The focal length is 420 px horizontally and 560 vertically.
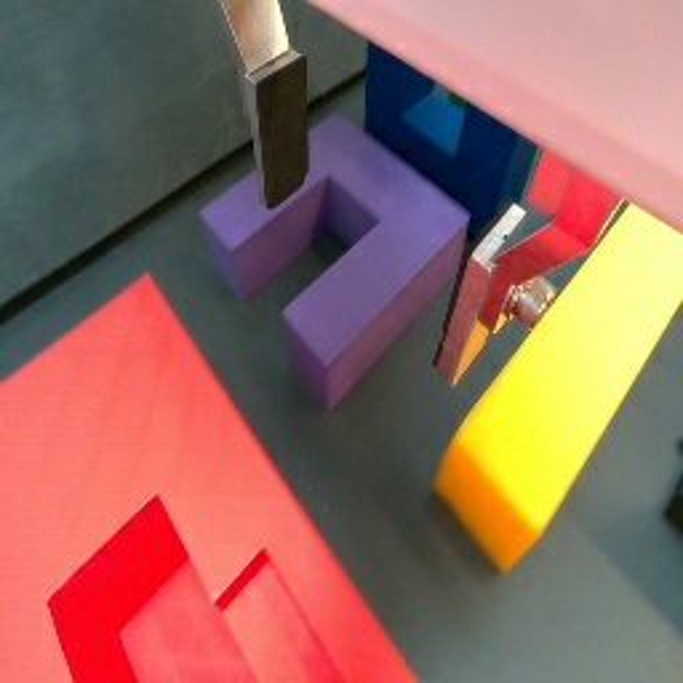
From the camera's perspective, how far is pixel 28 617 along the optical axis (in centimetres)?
11.1

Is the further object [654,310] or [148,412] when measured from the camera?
[654,310]

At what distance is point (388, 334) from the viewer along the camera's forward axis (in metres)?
0.21

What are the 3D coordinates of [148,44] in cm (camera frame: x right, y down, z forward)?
(-10.9, -13.3, 24.4)

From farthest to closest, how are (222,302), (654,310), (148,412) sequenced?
1. (222,302)
2. (654,310)
3. (148,412)

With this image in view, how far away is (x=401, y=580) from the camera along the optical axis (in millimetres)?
164

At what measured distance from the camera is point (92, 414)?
0.450 ft

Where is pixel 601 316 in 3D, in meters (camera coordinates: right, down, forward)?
(0.112, -0.009, 0.173)

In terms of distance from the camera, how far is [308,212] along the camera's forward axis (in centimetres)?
23.1

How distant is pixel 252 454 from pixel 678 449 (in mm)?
190

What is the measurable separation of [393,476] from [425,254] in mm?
80

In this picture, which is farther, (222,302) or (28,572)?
(222,302)

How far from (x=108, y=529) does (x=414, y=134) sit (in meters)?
0.21

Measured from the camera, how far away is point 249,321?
222 mm

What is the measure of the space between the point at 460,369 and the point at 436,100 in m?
0.16

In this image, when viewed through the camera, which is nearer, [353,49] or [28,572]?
[28,572]

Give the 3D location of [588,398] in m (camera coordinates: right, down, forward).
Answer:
(0.096, 0.015, 0.156)

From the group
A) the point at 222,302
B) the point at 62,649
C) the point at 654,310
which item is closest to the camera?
the point at 62,649

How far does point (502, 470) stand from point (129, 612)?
5.43 inches

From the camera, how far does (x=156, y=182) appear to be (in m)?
0.25

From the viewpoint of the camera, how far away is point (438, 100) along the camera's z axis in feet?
0.82

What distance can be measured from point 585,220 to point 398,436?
116 mm

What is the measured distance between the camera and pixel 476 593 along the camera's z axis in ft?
0.53
